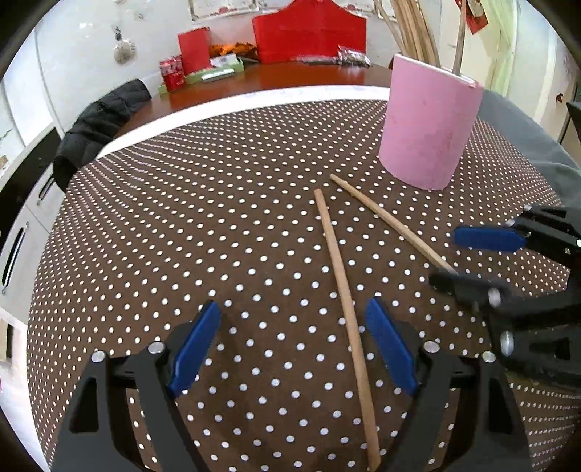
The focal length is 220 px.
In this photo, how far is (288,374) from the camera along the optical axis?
0.103 m

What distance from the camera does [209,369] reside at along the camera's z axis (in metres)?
0.105

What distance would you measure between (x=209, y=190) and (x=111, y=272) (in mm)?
115

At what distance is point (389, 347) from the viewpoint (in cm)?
8.0

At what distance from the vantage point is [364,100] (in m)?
0.304

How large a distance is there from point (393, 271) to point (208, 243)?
128mm

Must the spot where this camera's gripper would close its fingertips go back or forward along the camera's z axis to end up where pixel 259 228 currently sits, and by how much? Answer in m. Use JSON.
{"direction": "forward", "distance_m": 0.028}

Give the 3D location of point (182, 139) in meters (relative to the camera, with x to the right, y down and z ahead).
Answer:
(-0.147, -0.137, 0.251)

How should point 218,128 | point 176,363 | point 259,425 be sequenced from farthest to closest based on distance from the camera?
point 218,128, point 259,425, point 176,363

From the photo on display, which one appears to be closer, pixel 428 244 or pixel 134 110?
pixel 428 244

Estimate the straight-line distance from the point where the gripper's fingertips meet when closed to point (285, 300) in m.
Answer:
0.005

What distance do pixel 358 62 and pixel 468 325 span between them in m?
0.840

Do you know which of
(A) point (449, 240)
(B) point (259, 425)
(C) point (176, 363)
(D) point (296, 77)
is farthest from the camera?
(D) point (296, 77)

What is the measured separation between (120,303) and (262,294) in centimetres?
11.0

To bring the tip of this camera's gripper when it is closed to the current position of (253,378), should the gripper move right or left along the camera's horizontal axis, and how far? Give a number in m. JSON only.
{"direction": "left", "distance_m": 0.020}

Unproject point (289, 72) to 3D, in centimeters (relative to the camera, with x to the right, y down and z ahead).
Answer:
(-0.7, -44.3, 46.2)

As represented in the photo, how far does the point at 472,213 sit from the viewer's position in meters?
0.161

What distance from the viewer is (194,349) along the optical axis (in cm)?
7.9

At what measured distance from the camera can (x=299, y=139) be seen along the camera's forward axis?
22.9cm

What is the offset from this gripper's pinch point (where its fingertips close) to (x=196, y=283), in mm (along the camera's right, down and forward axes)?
(-62, -8, 5)

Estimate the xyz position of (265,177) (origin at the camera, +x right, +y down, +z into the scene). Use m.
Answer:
(-0.023, -0.057, 0.191)

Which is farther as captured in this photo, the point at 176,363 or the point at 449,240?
the point at 449,240

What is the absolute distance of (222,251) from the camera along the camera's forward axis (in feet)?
0.486

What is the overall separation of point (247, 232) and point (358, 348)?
4.19 inches

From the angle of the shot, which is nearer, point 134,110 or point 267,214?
point 267,214

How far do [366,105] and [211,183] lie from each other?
270 mm

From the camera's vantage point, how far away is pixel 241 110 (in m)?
0.290
